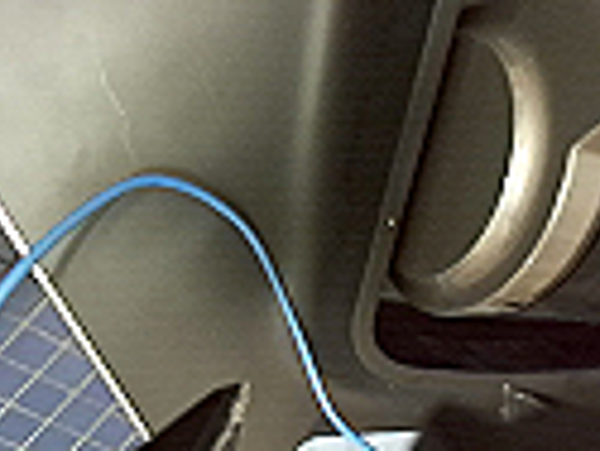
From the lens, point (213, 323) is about 0.201 meters away.
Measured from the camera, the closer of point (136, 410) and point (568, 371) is point (136, 410).
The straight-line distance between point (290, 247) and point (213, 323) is 0.051 meters.
